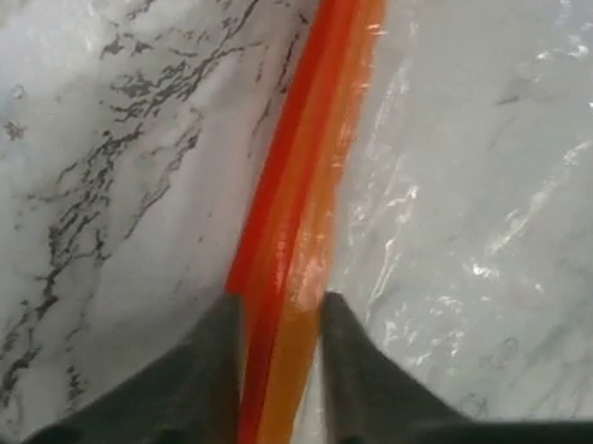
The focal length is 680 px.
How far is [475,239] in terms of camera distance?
0.182 meters

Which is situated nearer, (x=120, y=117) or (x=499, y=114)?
(x=120, y=117)

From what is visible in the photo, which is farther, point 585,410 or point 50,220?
point 585,410

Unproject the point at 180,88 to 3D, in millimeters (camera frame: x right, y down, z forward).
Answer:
(-26, -30, 152)

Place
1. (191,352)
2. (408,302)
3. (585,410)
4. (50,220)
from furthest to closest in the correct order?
(585,410), (408,302), (50,220), (191,352)

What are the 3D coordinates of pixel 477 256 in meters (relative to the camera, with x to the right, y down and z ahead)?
(0.049, 0.009, 0.183)

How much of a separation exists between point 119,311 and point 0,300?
0.082ft

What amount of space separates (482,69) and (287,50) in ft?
0.175

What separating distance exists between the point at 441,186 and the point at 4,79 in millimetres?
107

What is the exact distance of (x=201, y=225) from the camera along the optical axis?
15.8 cm

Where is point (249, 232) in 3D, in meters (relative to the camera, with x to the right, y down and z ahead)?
(-0.011, 0.002, 0.160)

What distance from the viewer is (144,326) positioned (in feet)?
0.516

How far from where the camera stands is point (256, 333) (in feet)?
0.522

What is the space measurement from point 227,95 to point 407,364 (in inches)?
3.37

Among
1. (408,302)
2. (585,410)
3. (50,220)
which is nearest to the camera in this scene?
(50,220)

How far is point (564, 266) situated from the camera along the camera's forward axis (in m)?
0.193

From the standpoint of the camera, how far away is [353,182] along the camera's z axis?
6.62 inches

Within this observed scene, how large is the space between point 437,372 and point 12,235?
114 millimetres

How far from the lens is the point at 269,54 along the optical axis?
0.157 meters

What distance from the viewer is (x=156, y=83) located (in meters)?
0.150

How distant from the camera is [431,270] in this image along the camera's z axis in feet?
0.587

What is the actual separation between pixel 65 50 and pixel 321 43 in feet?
0.185

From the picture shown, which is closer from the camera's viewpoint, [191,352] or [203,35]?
[191,352]
